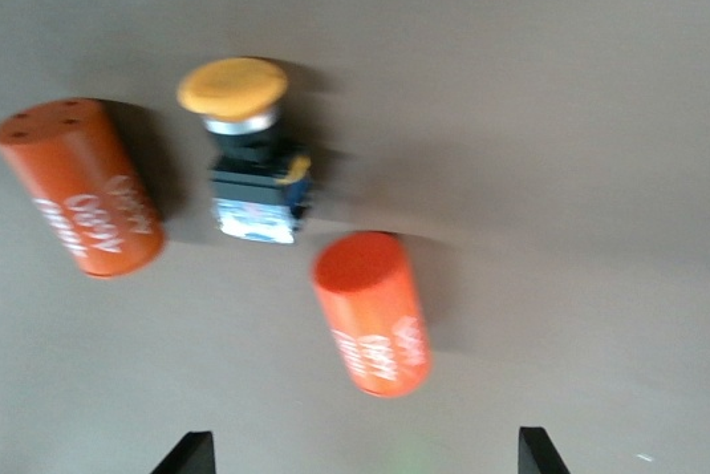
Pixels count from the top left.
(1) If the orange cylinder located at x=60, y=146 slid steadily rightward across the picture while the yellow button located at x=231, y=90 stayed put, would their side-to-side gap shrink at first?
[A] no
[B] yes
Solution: B
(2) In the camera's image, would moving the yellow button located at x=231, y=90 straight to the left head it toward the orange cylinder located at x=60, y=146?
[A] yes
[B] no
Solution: A
